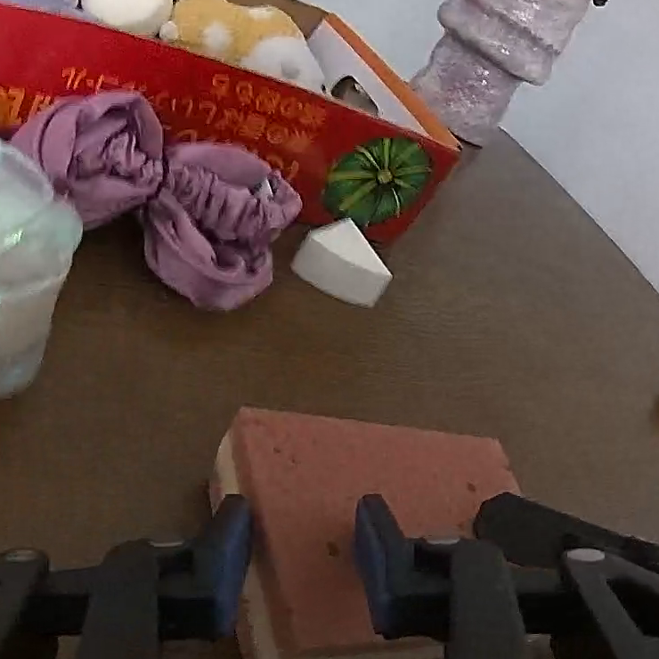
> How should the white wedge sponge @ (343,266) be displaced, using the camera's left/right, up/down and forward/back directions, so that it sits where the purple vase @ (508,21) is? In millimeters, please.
180 mm to the right, 283 mm up, 273 mm forward
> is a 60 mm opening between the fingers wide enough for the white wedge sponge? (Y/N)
Y
